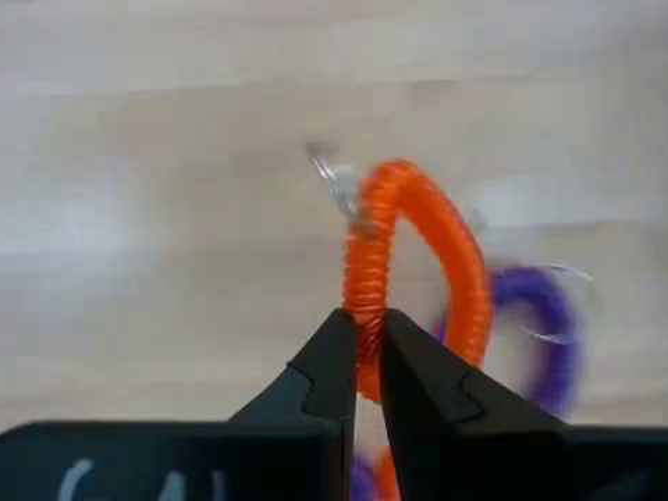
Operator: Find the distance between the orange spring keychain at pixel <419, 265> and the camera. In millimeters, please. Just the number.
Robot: 150
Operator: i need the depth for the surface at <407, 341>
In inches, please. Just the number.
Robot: 3.4
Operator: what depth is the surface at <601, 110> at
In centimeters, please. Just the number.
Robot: 14.9
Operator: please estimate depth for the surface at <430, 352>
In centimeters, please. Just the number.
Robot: 8.1
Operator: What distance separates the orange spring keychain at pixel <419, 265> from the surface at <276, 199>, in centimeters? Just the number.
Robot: 5.2
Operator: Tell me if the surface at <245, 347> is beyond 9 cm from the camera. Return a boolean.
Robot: true
